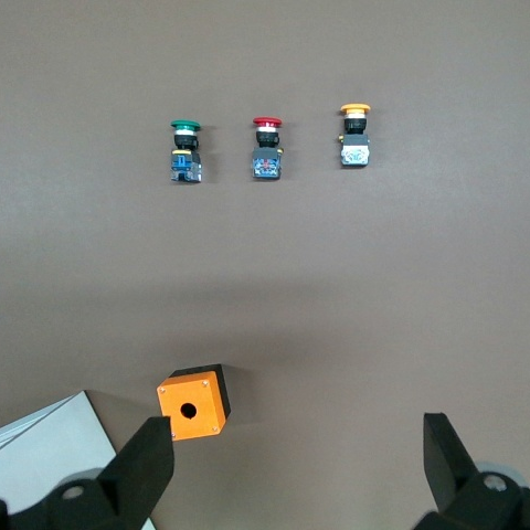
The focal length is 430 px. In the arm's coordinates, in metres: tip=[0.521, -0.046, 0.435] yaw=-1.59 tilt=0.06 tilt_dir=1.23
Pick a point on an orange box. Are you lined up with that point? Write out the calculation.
Orange box: pixel (192, 396)
Spot straight below the gripper: (332, 277)
Gap right in the picture ≈ -0.185 m
Gap up in the picture ≈ -0.150 m
Picture right, in the arm's axes = (cos(yaw), sin(yaw)) = (cos(-1.59), sin(-1.59)) = (-0.019, -1.000)
Picture up, in the arm's axes = (-sin(yaw), cos(yaw)) = (1.000, -0.019)
Move = gap right × picture right + gap up × picture up = -0.185 × (-0.019, -1.000) + (-0.150) × (1.000, -0.019) = (-0.146, 0.188) m
New position = tip + move = (0.521, -0.046) + (-0.146, 0.188) = (0.375, 0.142) m
Distance to move = √((-0.146)² + 0.188²) = 0.238 m
Lined up (within 0.02 m)? 0.238 ≥ 0.02, so no
